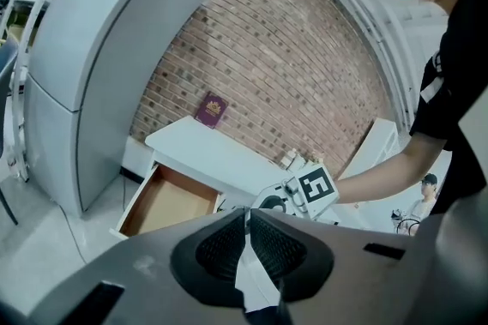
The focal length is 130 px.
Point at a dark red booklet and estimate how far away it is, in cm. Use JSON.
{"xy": [213, 105], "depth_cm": 85.2}
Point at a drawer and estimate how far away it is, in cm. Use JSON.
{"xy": [168, 197], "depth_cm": 48.8}
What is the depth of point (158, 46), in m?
0.541
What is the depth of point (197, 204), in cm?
54.3
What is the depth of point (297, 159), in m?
1.112
